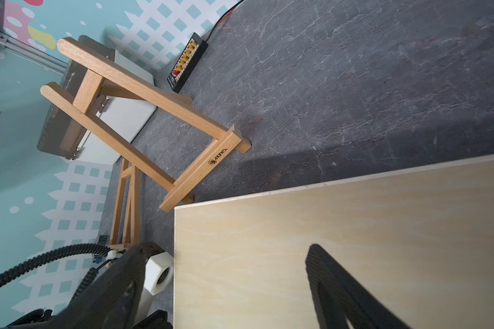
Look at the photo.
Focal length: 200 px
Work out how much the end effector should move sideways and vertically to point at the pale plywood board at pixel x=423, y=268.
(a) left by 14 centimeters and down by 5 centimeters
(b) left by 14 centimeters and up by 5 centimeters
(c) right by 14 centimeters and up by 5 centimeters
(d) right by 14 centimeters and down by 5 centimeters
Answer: (d)
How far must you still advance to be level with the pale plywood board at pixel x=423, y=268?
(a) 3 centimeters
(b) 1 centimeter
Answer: (a)
